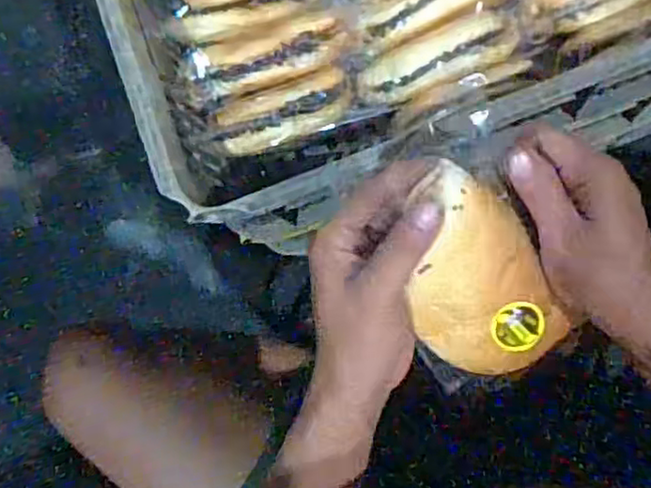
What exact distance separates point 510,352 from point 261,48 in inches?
14.03

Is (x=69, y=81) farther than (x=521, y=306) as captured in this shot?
Yes

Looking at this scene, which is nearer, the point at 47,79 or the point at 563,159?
the point at 563,159

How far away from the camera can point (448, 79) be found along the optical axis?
57.2 centimetres

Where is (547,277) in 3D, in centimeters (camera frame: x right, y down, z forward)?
(12.5, 1.9, 37.7)

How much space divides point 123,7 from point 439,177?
1.188ft

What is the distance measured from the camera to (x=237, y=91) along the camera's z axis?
61.7 cm

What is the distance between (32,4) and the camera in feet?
3.783

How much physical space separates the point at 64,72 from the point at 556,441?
1.057m

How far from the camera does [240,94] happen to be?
2.032 ft

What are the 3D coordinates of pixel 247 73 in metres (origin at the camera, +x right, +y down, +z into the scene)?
(-0.069, -0.152, 0.607)

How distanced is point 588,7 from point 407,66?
0.525ft

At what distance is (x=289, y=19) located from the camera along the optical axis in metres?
0.629

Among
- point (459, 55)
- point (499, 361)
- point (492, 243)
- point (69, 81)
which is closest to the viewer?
point (492, 243)

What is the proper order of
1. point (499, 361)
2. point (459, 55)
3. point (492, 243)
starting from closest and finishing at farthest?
1. point (492, 243)
2. point (499, 361)
3. point (459, 55)

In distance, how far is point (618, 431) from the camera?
393 mm

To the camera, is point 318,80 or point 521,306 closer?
point 521,306

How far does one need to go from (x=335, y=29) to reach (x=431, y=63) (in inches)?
4.24

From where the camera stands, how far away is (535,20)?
60.0 cm

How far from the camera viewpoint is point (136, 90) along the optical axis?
55.0cm

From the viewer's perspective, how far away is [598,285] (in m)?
0.365

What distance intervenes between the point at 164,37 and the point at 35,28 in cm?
65.6

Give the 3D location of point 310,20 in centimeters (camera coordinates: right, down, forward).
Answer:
(-1.4, -20.5, 62.4)
